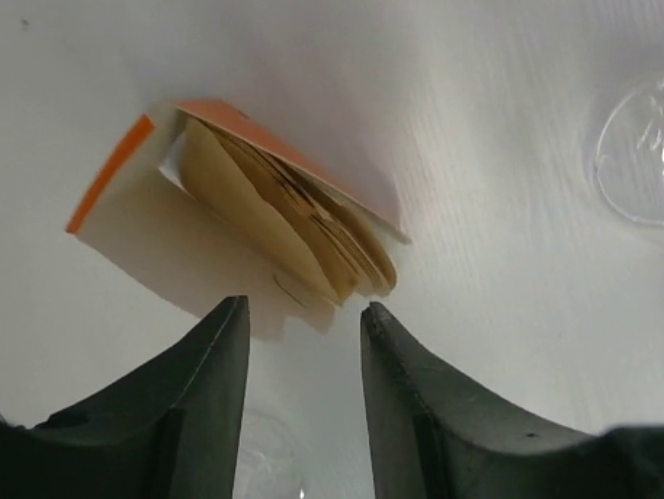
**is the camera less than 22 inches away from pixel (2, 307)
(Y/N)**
Y

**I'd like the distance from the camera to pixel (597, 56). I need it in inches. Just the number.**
10.9

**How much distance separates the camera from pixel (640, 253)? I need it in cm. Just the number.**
31.2

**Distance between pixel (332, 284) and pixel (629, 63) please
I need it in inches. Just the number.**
7.0

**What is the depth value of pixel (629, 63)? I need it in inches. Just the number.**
10.9

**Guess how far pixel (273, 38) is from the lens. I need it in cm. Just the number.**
28.3

